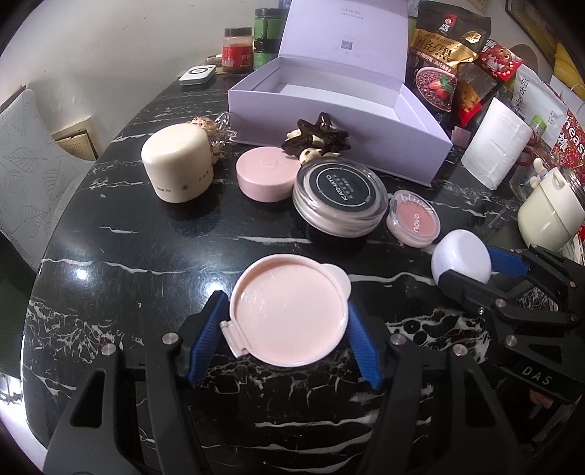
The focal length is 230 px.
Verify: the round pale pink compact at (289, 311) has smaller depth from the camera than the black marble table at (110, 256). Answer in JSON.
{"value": true}
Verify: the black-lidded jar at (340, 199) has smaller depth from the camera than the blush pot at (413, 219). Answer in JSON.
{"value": true}
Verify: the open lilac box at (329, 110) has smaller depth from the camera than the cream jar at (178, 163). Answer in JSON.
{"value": false}
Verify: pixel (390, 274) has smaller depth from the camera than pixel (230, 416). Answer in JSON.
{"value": false}
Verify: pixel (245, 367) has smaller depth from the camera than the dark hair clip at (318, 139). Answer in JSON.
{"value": true}
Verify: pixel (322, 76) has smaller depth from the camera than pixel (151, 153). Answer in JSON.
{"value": false}
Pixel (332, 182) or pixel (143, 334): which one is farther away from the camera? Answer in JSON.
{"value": "pixel (332, 182)"}
